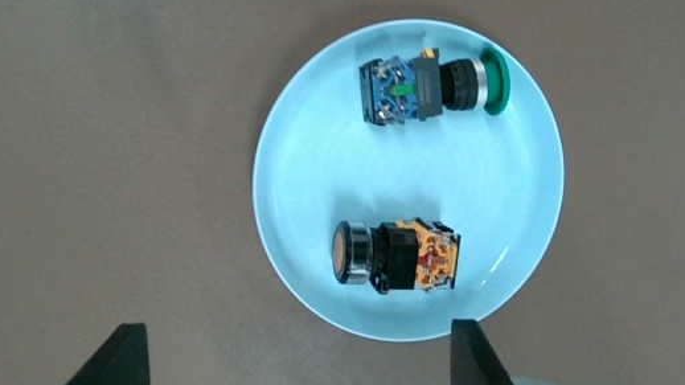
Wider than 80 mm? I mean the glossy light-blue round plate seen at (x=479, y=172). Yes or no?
yes

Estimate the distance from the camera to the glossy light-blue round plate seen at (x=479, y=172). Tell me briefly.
Estimated at 314 mm.

